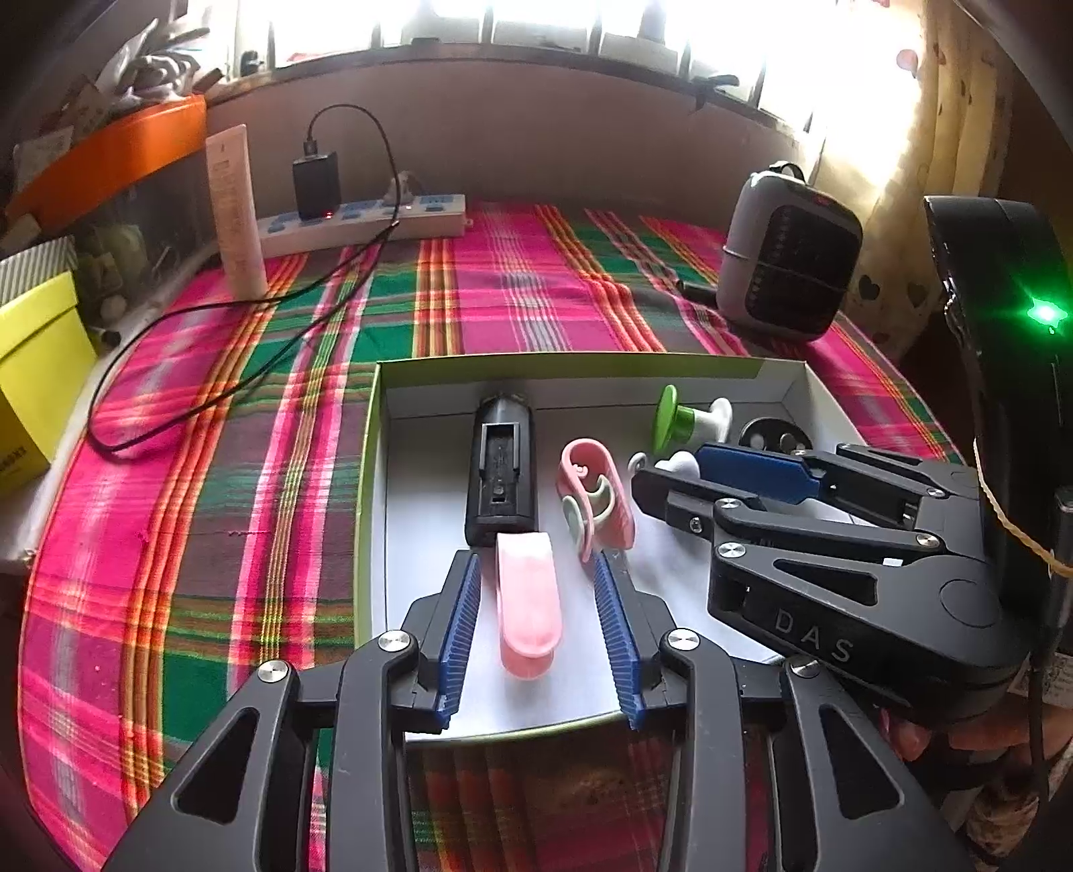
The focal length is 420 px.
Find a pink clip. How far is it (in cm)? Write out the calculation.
Location: (587, 482)
Endpoints: (562, 506), (622, 488)
Apparent size = √((622 - 562)² + (506 - 488)²) = 63 px
Actual size ≈ 2.5 cm
Distance = focal length × actual size / apparent size = 420 × 2.5 / 63 = 16.7 cm
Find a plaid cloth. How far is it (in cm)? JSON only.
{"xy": [195, 558], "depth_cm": 13.1}
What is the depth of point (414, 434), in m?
0.185
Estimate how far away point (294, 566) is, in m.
0.139
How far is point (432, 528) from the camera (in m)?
0.156
